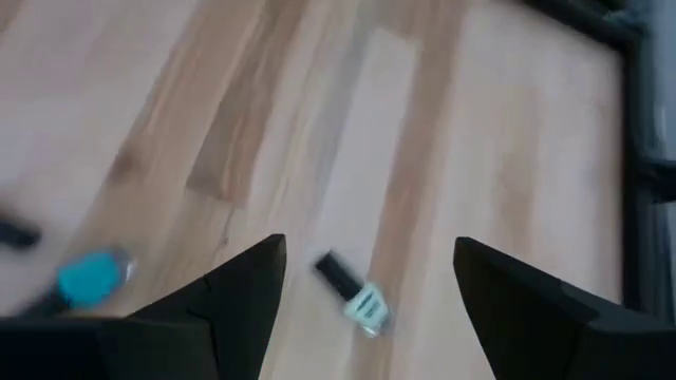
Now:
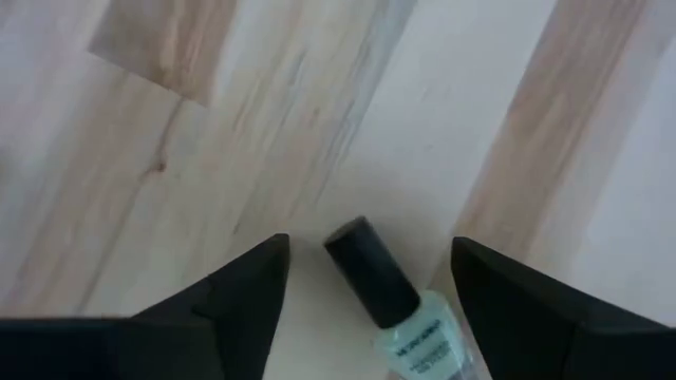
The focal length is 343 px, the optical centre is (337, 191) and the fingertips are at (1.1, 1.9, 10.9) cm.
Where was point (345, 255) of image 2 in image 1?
[326, 268]
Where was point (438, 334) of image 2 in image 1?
[373, 297]
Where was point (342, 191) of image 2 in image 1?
[318, 244]
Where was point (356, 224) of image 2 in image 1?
[328, 254]
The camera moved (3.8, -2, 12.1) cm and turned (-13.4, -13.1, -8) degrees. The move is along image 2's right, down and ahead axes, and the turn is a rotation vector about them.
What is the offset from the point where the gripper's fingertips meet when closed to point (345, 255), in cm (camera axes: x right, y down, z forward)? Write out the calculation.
Match in image 1: (326, 268)
Lens distortion: small
Without the rotation = (326, 268) rotated by (13.4, 13.1, 8) degrees = (400, 190)
Parallax in y = 190 - 255 = -65 px
Pixels from centre = 190 - 191 = -1 px
Depth = (focal length × move down - pixels from centre × move ahead) / parallax = (343 × (-2) - (-1) × 12.1) / (-65) = (-686 - (-12.1)) / (-65) = -673.9 / (-65) = 10.4 cm
Right of the camera = (x - centre x) × depth / focal length = (345 - 337) × 10.4 / 343 = 0.2 cm
Down from the camera = (y - centre y) × depth / focal length = (255 - 191) × 10.4 / 343 = 1.9 cm
Offset = (right, down, depth) - fingertips = (0.2, 1.9, 10.4) - (1.1, 1.9, 10.9) = (-0.9, 0.0, -0.5) cm
Between the fingers? yes
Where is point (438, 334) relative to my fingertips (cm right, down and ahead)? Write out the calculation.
Match in image 1: (373, 297)
Lens distortion: small
Without the rotation = (373, 297) rotated by (13.4, 13.1, 8) degrees = (442, 226)
Parallax in y = 226 - 334 = -108 px
Pixels from centre = 226 - 191 = 35 px
Depth = (focal length × move down - pixels from centre × move ahead) / parallax = (343 × (-2) - 35 × 12.1) / (-108) = (-686 - 423.5) / (-108) = -1109.5 / (-108) = 10.3 cm
Right of the camera = (x - centre x) × depth / focal length = (438 - 337) × 10.3 / 343 = 3.0 cm
Down from the camera = (y - centre y) × depth / focal length = (334 - 191) × 10.3 / 343 = 4.3 cm
Offset = (right, down, depth) - fingertips = (3.0, 4.3, 10.3) - (1.1, 1.9, 10.9) = (1.9, 2.4, -0.6) cm
Between the fingers? no
